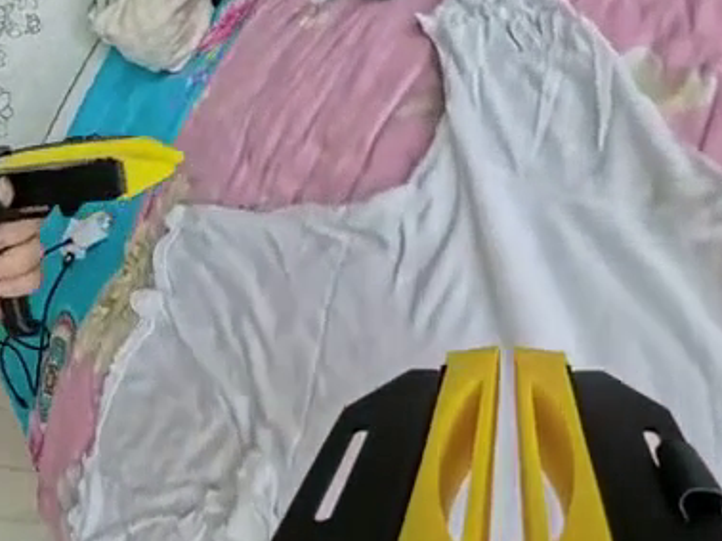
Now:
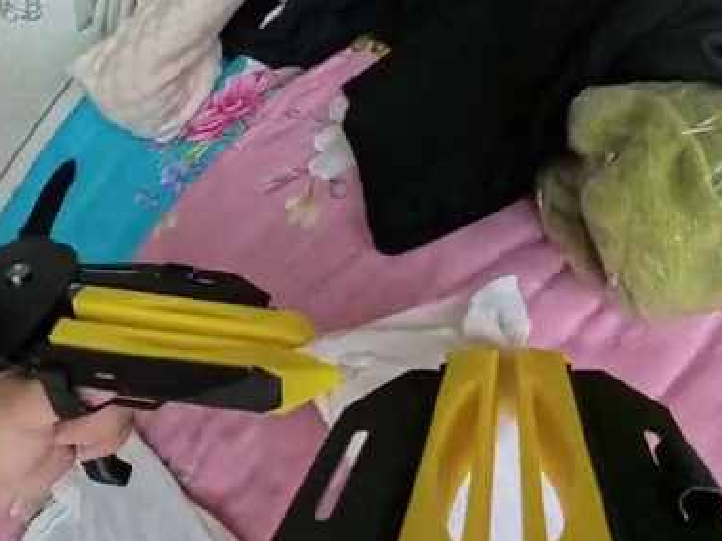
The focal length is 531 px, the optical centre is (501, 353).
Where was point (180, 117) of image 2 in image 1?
[190, 44]
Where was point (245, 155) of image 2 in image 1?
[258, 23]
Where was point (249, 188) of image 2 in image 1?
[268, 33]
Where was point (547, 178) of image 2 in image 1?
out of view
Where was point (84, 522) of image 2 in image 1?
[168, 319]
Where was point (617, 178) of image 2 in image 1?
out of view
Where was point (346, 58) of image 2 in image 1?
out of view
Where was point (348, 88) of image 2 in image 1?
out of view
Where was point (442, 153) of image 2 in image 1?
out of view
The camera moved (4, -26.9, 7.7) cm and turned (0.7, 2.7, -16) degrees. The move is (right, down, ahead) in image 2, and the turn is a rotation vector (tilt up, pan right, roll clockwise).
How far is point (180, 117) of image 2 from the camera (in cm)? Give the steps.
Match in image 1: (190, 44)
Lens distortion: too large to triangulate
Depth ~ 52.3 cm
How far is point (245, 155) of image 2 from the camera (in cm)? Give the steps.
Match in image 1: (258, 23)
Lens distortion: too large to triangulate
Depth ~ 44.5 cm
